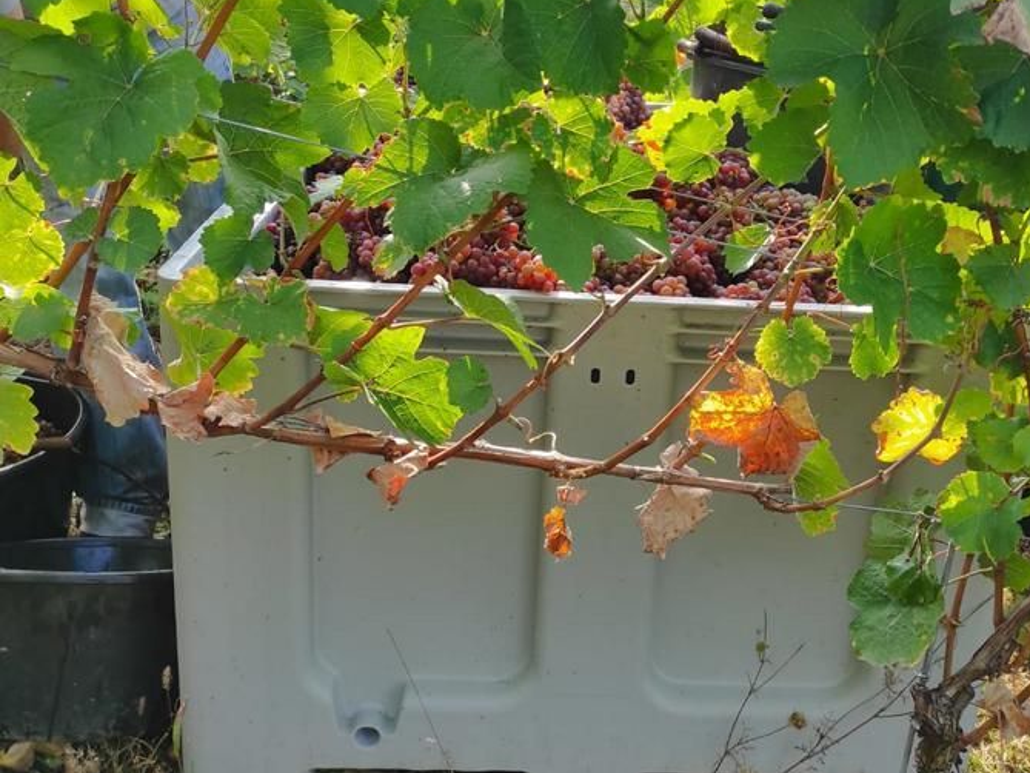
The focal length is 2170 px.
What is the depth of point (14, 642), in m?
2.635
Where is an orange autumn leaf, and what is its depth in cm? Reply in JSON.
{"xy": [756, 424], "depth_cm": 212.4}
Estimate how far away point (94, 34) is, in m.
1.796
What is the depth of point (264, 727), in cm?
249.4
